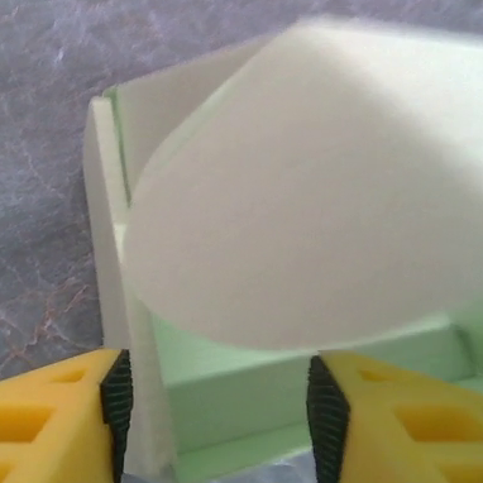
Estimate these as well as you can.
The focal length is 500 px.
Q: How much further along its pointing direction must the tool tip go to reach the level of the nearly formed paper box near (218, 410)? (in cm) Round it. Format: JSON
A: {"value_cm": 4}
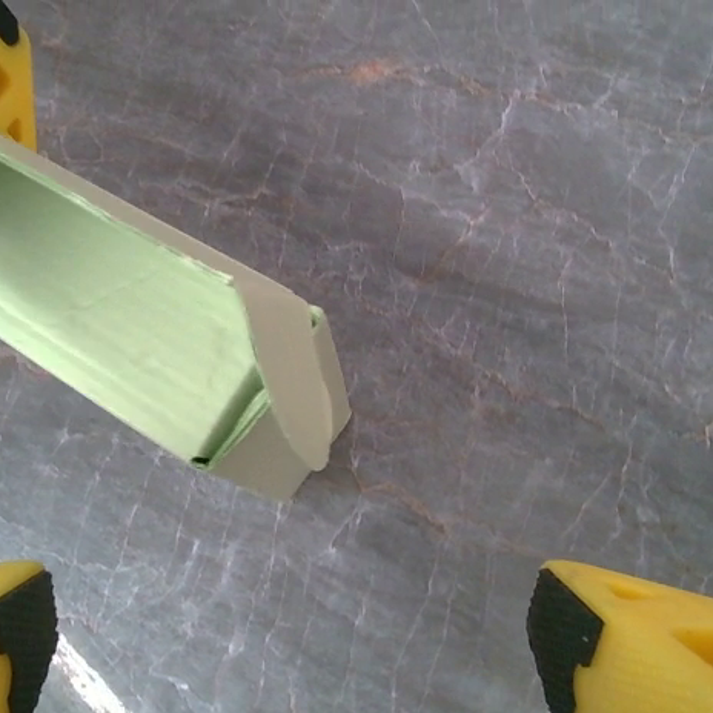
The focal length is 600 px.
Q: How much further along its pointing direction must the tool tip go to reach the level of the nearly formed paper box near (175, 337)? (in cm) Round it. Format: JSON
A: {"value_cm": 5}
